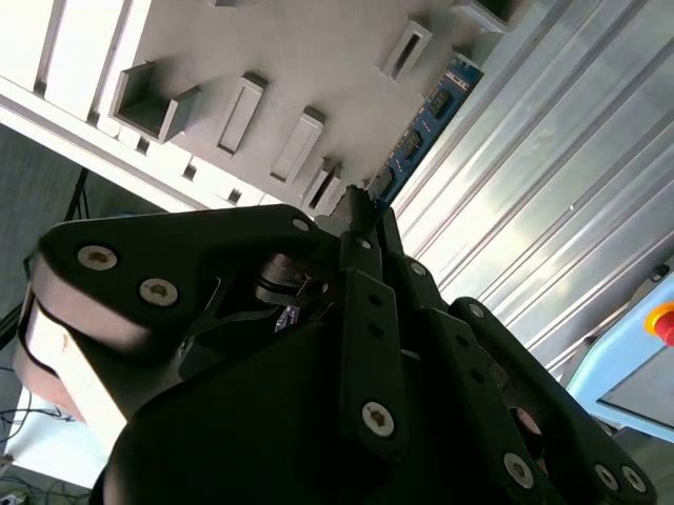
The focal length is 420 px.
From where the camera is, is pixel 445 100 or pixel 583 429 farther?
pixel 445 100

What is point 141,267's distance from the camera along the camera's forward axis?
0.078 m

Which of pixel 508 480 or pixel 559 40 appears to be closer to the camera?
pixel 508 480

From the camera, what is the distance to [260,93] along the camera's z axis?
283 millimetres

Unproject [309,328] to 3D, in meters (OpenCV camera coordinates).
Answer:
(-0.006, 0.017, 0.089)

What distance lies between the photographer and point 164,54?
0.282m

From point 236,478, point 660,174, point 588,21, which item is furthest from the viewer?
point 660,174

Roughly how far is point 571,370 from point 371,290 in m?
0.385

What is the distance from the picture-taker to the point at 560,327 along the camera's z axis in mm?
399

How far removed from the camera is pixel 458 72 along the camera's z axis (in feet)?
0.461

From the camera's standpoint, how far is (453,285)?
380mm

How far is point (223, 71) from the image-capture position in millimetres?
287

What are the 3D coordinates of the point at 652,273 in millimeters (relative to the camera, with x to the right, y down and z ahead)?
(266, 20, 346)

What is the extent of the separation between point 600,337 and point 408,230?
0.197 m

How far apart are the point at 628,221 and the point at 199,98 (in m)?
0.352

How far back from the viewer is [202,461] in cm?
5.6

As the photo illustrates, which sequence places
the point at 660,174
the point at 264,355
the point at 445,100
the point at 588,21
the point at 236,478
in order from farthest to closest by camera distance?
1. the point at 660,174
2. the point at 588,21
3. the point at 445,100
4. the point at 264,355
5. the point at 236,478

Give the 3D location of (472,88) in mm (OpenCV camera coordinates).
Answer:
(46, -54, 139)

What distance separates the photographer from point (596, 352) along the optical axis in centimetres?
36.8

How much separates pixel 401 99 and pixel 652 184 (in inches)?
8.34

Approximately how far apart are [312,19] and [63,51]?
7.00 inches

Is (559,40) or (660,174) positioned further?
(660,174)

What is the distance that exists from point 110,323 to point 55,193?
1.459 meters
